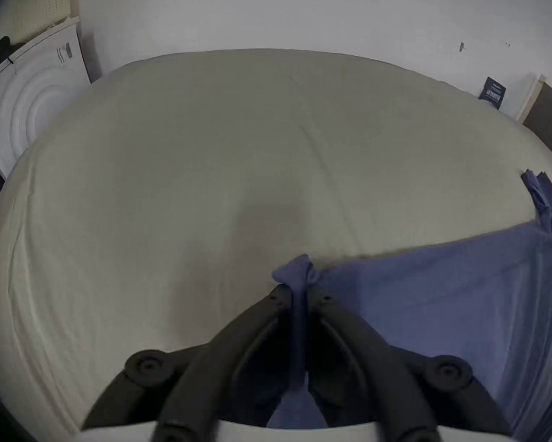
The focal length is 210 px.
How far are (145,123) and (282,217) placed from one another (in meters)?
0.28

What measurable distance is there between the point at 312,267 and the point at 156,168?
0.19 meters

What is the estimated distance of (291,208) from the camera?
0.16 meters

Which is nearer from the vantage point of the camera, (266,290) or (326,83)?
(266,290)

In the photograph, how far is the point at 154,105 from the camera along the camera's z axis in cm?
29.1

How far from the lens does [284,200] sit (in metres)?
0.17

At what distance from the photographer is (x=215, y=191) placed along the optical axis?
17.4 cm

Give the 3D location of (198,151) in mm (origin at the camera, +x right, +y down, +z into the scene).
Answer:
(-86, -73, 206)

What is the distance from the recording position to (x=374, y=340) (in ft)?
0.20

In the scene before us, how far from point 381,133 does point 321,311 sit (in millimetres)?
236

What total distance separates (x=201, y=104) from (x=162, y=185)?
17.1cm

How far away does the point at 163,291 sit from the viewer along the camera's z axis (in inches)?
5.03

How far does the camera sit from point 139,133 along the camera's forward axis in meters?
0.24

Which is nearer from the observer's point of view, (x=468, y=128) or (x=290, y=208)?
(x=290, y=208)

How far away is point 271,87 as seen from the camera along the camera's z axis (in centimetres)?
30.2

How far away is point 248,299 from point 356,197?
0.395 feet

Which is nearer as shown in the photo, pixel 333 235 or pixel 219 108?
pixel 333 235

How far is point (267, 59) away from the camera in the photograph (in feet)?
1.43

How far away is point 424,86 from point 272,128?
50.4 cm

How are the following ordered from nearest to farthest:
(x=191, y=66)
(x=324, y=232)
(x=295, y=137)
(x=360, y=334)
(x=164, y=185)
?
(x=360, y=334) → (x=324, y=232) → (x=164, y=185) → (x=295, y=137) → (x=191, y=66)

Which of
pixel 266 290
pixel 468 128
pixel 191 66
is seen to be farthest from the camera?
pixel 191 66

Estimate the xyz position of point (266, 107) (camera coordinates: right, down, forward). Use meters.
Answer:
(-0.017, -0.157, 0.256)

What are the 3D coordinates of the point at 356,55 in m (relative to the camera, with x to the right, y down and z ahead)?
(0.266, -0.578, 0.514)
